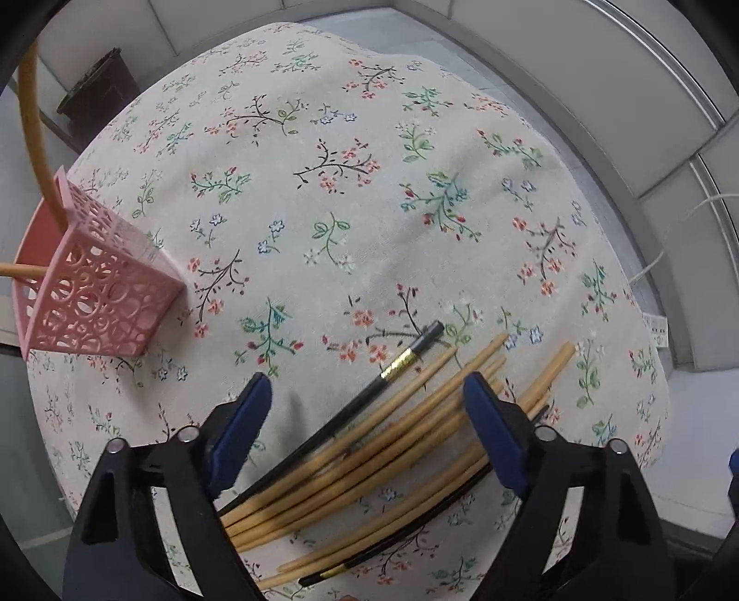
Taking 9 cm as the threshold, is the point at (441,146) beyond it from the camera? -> yes
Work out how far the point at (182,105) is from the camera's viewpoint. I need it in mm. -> 189 mm
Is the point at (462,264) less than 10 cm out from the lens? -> no
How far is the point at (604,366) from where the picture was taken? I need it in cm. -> 14.3 cm
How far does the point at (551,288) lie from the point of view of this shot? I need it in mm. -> 154 mm
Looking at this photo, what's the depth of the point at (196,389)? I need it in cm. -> 14.5 cm
